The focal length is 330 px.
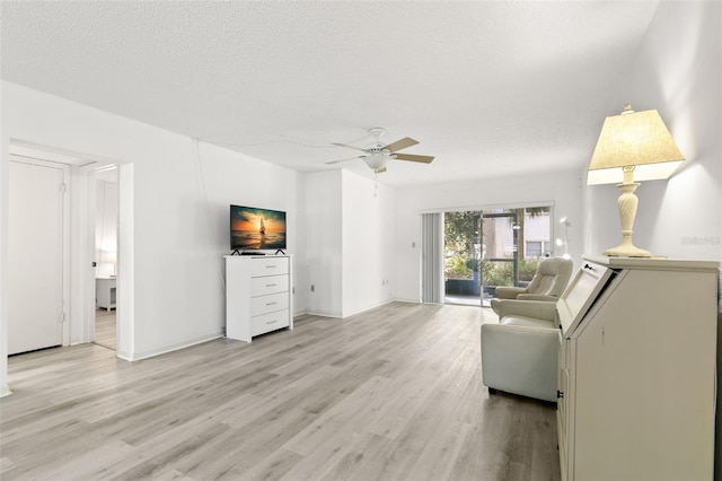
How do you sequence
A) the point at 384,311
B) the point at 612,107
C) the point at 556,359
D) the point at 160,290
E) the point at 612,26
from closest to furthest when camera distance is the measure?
the point at 612,26 → the point at 556,359 → the point at 612,107 → the point at 160,290 → the point at 384,311

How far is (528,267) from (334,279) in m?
3.66

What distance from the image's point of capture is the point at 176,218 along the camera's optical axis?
383cm

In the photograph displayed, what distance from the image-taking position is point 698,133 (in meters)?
1.35

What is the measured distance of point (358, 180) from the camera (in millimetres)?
5934

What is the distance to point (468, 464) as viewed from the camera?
178cm

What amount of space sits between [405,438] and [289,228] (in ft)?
13.2

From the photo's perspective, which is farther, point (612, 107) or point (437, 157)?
point (437, 157)

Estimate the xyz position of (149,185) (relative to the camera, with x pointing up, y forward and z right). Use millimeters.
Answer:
(595, 3574, -2299)

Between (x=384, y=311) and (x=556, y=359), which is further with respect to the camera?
(x=384, y=311)

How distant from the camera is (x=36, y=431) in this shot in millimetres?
2098

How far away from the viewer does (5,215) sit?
2.62 metres

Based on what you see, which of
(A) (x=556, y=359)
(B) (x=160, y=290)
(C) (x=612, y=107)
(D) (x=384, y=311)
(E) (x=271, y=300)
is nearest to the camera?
(A) (x=556, y=359)

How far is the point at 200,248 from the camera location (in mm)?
4094

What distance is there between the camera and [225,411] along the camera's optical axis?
2.36m

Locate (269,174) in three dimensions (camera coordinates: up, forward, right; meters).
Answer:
(1.02, 5.09, -1.42)

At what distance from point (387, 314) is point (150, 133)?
4.25 meters

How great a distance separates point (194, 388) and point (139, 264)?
1.55 m

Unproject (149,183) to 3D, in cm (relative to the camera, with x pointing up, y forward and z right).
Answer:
(62, 357, -230)

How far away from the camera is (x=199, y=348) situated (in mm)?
3816

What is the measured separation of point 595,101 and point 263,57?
9.15 ft

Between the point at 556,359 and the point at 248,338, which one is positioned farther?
the point at 248,338

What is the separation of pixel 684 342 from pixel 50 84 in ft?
13.8
